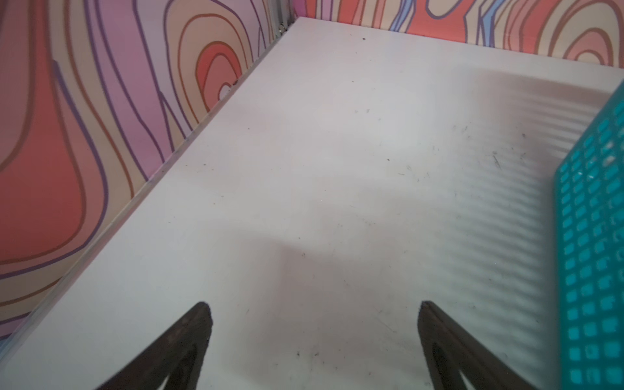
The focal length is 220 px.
which is nearer, the point at (425, 215) or the point at (362, 19)
Looks like the point at (425, 215).
From where this photo was taken, how far away is the point at (438, 344), in cm?
The camera is 7.9 cm from the point at (438, 344).
How far does the point at (64, 100) lie from the point of view of this shot, in cm?
Somewhere near 18.1 cm.
Estimate the distance from the camera to the point at (484, 314). I need it in cm.
It's about 15.0 cm away.
what is distance between the point at (438, 344) and the point at (209, 254)
I need it in cm.
It's about 16.7 cm.
